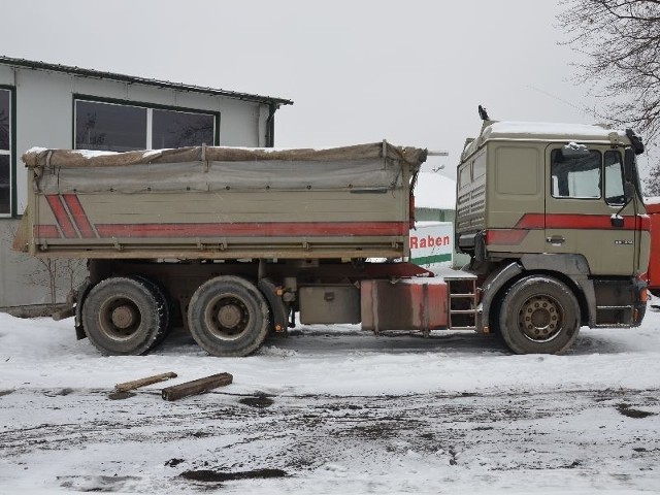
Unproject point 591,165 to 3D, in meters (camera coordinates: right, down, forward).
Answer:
(3.51, -1.10, 7.63)

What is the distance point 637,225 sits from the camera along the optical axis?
756 cm

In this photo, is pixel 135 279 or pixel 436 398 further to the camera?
pixel 135 279

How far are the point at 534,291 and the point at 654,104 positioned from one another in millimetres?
10936

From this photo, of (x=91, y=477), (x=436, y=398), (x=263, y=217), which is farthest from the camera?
(x=263, y=217)

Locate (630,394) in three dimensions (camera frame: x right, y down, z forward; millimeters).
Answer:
(3107, 1519, 5867)

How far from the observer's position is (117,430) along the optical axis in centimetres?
480

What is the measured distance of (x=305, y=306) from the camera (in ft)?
26.0

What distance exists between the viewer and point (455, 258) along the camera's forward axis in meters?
10.8

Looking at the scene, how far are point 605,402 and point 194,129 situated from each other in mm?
10230

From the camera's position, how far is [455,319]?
7.82 m

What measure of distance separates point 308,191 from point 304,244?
710 millimetres

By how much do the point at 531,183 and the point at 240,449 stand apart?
17.3 feet

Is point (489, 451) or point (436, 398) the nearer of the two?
point (489, 451)

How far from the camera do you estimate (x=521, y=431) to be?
15.7 ft

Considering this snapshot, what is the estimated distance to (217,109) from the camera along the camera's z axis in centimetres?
1278

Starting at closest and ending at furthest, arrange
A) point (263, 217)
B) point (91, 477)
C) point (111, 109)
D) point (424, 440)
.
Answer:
point (91, 477) < point (424, 440) < point (263, 217) < point (111, 109)

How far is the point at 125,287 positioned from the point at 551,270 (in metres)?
5.85

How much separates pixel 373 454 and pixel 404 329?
3670 millimetres

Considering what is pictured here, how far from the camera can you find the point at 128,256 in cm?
770

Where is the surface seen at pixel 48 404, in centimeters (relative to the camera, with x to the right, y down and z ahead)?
(-276, 154, 557)

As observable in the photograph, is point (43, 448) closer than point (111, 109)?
Yes

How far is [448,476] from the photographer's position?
3.85 meters
